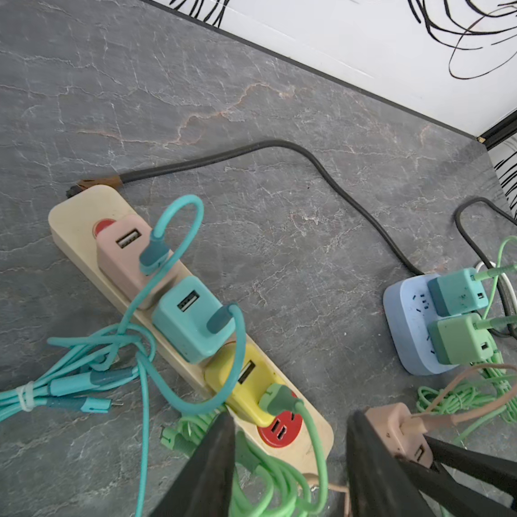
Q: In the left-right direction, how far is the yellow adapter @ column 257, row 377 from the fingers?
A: Looks like 19 mm to the left.
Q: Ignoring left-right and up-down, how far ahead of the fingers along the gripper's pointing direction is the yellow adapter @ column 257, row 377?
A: Around 58 mm forward.
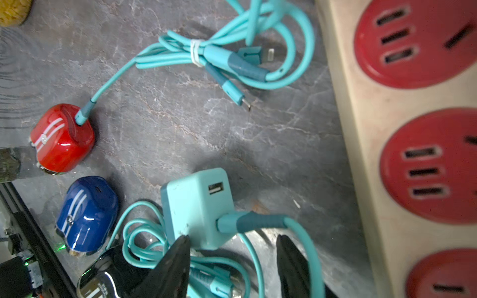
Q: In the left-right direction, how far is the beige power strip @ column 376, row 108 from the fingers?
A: Looks like 53 mm to the right.
